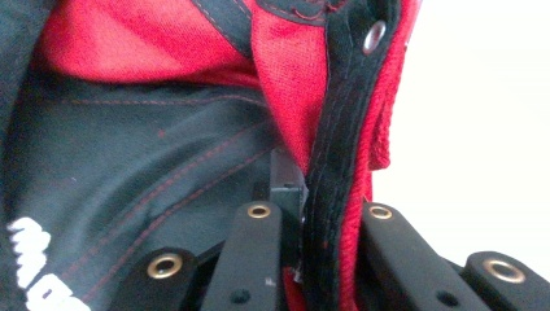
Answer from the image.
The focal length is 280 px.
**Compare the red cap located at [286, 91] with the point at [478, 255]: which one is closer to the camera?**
The point at [478, 255] is nearer.

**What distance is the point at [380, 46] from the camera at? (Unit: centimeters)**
About 6.7 cm.

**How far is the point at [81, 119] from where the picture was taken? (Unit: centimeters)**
I'd estimate 11.2 cm.

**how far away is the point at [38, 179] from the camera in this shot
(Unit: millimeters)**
The depth is 96 mm.

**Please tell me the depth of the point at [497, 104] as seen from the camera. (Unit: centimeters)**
Estimated at 16.6 cm.

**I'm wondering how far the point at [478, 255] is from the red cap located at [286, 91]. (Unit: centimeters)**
Around 6.4 cm.

